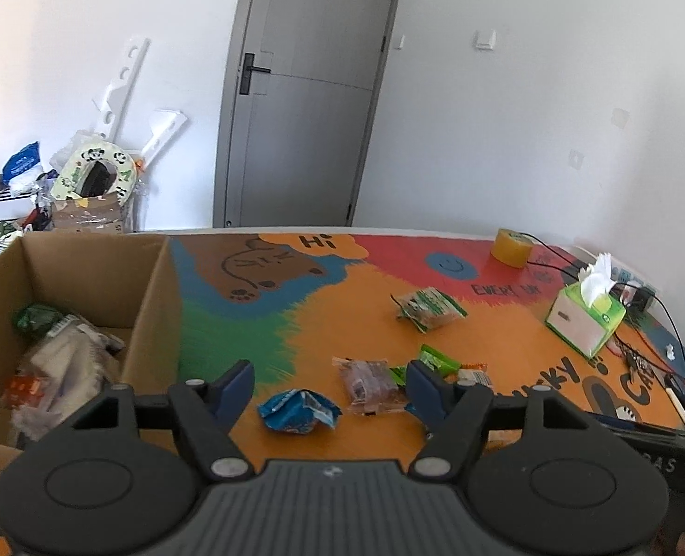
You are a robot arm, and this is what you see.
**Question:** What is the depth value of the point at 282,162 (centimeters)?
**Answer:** The camera is 190.1 centimeters from the point at 282,162.

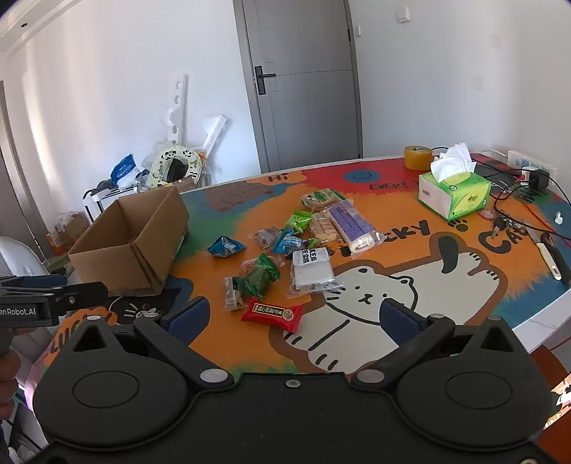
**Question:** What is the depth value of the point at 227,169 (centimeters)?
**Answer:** The camera is 214.1 centimeters from the point at 227,169.

